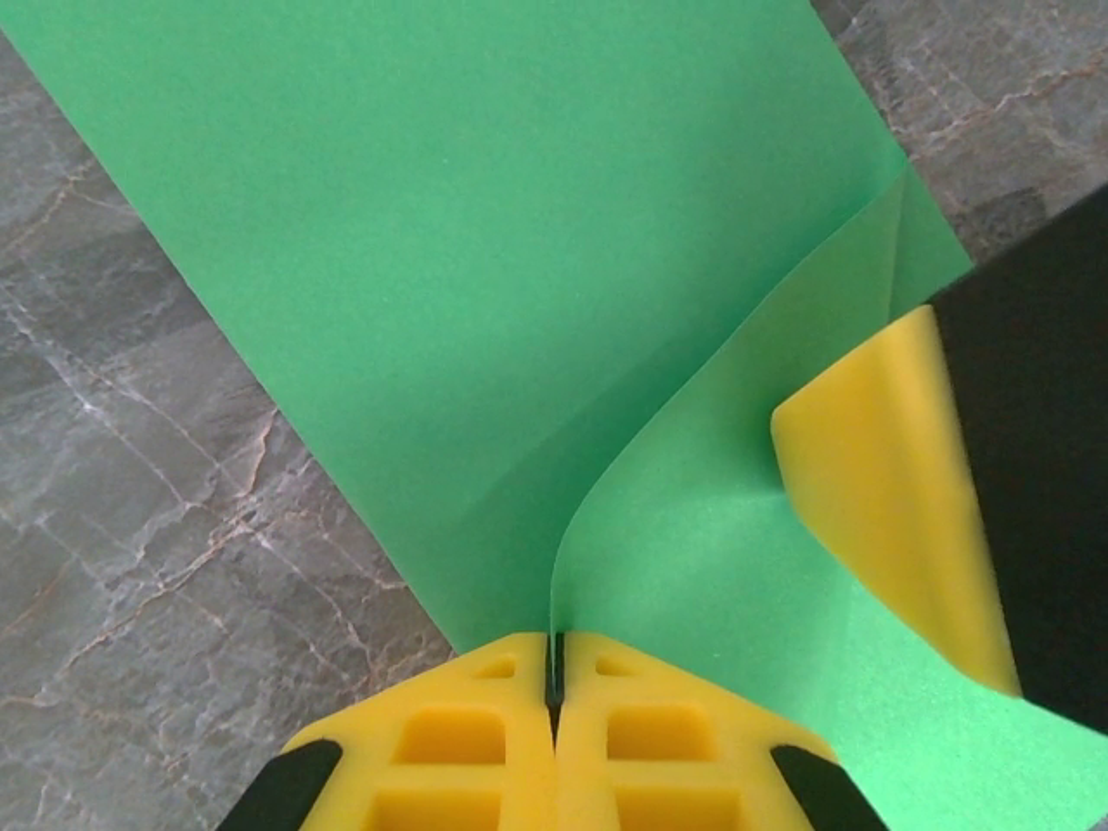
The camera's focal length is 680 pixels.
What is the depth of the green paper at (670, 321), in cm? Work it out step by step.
Physical span: about 9.4 cm
Opposite edges: (377, 535), (900, 154)
Span in the image = sqrt((900 - 377)^2 + (535 - 154)^2) = 647 px
Depth = focal length * physical span / span in the image = 680 * 9.4 / 647 = 9.9 cm
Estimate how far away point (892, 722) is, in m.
0.100
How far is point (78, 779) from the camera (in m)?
0.089
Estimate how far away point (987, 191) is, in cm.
10.2
